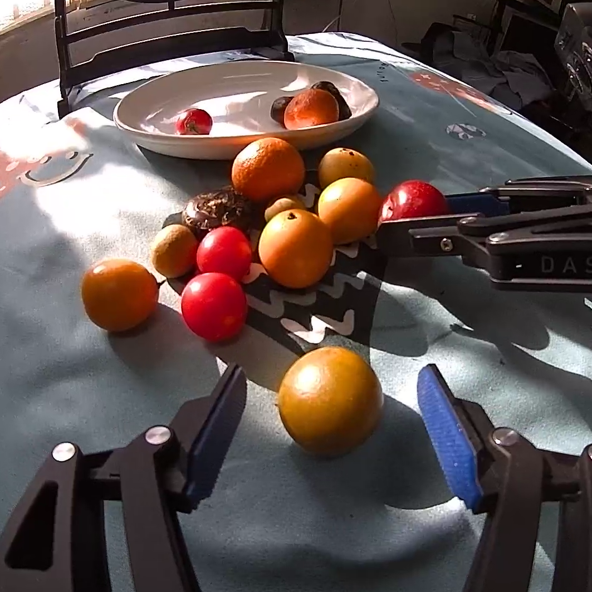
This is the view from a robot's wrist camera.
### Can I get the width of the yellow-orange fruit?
Around 3.7 cm

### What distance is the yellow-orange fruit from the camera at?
Around 10.6 cm

